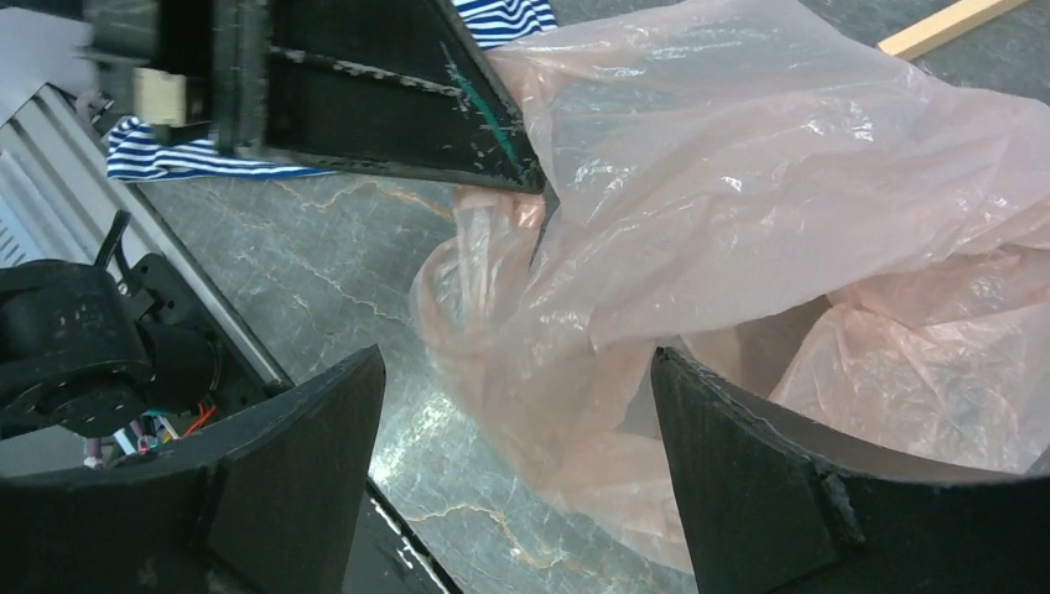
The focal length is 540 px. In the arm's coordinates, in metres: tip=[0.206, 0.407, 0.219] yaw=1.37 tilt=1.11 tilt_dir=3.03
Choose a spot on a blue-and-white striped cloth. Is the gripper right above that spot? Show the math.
Blue-and-white striped cloth: pixel (172, 166)
Going straight down, the gripper lands at: (576, 390)
Error right in the image ~ -0.324 m
Error up in the image ~ 0.181 m
Image right, in the arm's axes = (cos(yaw), sin(yaw)) = (cos(1.37), sin(1.37)) = (0.199, 0.980)
Image up, in the arm's axes = (-sin(yaw), cos(yaw)) = (-0.980, 0.199)
Move = error right * image right + error up * image up = -0.324 * (0.199, 0.980) + 0.181 * (-0.980, 0.199) = (-0.242, -0.282) m
Goal = tip + move = (0.206, 0.407) + (-0.242, -0.282) = (-0.036, 0.125) m
Length of the move = sqrt((-0.242)**2 + (-0.282)**2) = 0.372 m
Lined up (within 0.02 m)? 0.372 >= 0.02, so no
